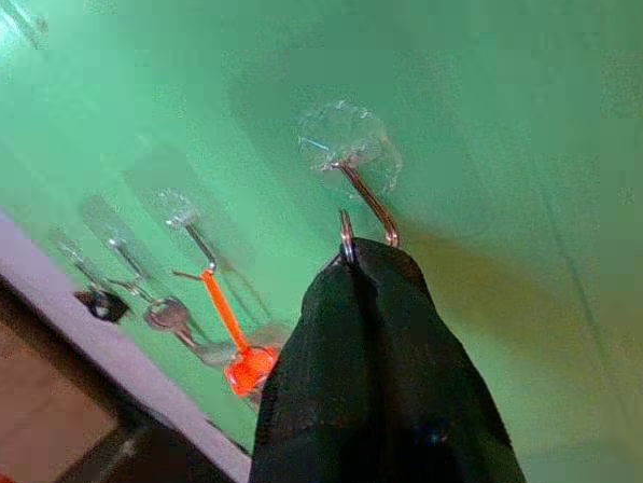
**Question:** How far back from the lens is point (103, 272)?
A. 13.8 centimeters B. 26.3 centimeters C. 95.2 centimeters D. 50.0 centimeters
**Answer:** B

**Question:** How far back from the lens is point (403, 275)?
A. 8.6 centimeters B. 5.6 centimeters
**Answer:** A

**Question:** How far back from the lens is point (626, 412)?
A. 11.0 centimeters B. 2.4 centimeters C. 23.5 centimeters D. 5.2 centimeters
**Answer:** A

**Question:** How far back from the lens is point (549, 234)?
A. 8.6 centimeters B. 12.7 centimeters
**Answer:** A

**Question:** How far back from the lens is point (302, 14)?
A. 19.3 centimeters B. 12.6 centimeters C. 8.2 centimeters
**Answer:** C

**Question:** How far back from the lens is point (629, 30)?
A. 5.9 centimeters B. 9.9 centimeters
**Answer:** A

